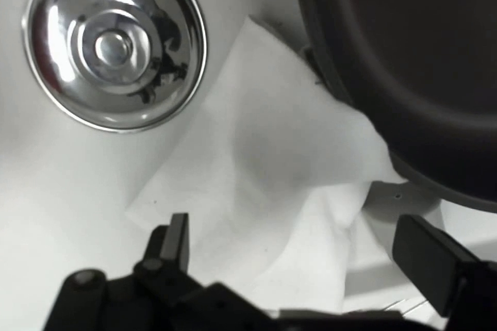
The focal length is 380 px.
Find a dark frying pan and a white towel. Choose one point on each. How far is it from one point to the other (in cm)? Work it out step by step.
Dark frying pan: pixel (455, 65), depth ~ 22.0 cm
White towel: pixel (281, 147), depth ~ 21.8 cm
Offset across the image ~ 11.2 cm
Depth offset = 22.0 - 21.8 = 0.2 cm
Total distance = sqrt(offset across the image**2 + depth offset**2) = sqrt(11.2**2 + 0.2**2) = 11.2 cm
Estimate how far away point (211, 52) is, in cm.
21.1
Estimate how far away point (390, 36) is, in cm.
20.8
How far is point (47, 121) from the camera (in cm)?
21.2
